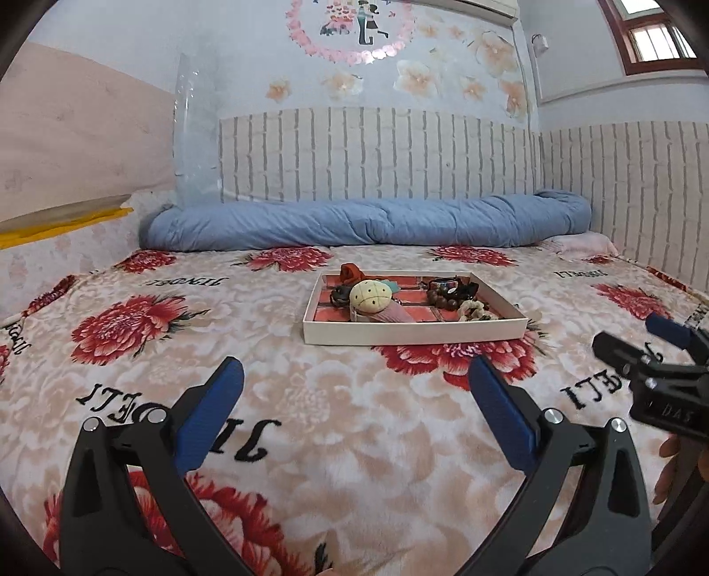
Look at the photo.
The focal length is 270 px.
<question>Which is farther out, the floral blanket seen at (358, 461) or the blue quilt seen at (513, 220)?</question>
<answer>the blue quilt</answer>
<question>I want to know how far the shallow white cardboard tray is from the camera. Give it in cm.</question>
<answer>~35.1 centimetres</answer>
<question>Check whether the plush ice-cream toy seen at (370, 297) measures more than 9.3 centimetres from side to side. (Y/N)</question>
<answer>N</answer>
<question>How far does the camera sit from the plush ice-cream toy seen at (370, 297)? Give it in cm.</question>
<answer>~37.3 centimetres</answer>
